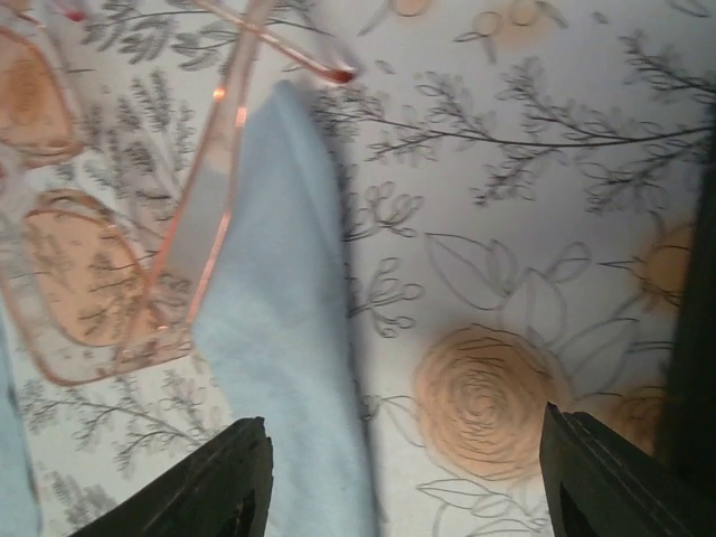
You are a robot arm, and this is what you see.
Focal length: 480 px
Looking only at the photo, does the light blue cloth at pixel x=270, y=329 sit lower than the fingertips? no
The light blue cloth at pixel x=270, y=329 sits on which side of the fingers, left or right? left
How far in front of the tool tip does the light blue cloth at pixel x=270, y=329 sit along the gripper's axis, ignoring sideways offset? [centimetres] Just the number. 4.1
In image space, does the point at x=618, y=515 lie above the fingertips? no
